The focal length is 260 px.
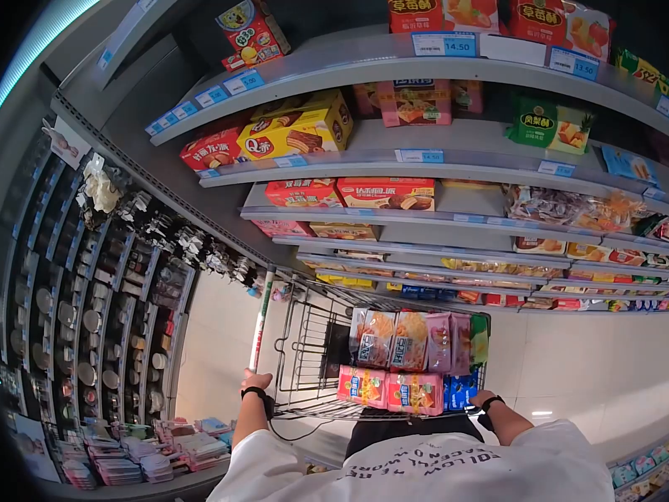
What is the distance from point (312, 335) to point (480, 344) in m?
0.589

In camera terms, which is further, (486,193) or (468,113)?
(486,193)

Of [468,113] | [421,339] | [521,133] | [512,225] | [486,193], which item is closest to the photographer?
[521,133]

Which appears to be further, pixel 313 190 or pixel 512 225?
pixel 313 190

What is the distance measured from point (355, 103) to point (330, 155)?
0.162 meters

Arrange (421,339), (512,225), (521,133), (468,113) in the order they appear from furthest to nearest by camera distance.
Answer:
1. (421,339)
2. (512,225)
3. (468,113)
4. (521,133)

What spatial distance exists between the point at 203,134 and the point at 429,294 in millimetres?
1288

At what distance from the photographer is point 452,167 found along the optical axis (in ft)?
1.432

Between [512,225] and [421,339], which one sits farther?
[421,339]

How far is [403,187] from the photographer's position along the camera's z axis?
590 millimetres

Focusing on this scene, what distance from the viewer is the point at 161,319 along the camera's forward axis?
81.67 inches

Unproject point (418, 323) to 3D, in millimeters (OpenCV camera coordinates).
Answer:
(304, 266, 880)

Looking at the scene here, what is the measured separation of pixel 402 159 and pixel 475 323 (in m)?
0.641

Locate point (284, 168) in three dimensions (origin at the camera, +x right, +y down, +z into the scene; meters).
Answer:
(-0.121, -0.194, 0.584)

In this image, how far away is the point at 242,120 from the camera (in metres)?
0.557

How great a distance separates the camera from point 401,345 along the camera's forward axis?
85.9cm

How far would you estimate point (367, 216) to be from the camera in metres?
0.728

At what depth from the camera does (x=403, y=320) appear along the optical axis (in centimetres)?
91.8

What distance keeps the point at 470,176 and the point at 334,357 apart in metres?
0.830

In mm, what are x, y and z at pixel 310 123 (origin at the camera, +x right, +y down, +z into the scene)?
(-50, -246, 453)

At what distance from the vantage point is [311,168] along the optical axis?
1.843ft

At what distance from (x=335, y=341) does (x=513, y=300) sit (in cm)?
102.4

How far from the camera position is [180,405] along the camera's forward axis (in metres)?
1.992
